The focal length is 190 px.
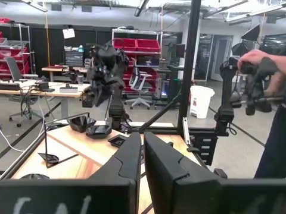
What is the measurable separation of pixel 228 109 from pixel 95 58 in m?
0.773

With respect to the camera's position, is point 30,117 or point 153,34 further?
point 153,34

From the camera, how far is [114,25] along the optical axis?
4915 mm

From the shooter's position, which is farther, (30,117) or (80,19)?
(80,19)

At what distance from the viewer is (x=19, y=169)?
67.0cm

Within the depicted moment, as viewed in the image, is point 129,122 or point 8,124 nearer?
point 129,122

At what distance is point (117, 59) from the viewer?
2.483 feet

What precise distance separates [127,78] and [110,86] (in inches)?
151.81

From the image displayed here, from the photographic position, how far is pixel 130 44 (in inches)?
183.00

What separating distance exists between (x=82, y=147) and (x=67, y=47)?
468.2cm

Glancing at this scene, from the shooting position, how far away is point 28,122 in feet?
10.121

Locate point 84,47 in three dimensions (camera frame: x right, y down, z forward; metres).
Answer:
(-1.484, -1.509, 4.749)

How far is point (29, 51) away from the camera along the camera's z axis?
4367mm

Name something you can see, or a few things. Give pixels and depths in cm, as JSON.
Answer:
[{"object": "white sheet", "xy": [69, 33], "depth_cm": 464.7}]

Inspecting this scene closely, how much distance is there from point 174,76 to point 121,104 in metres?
3.679

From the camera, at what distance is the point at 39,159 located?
29.49 inches

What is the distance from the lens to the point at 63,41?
15.171ft

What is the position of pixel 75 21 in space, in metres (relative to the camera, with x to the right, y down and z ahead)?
(-1.690, -2.152, 4.715)
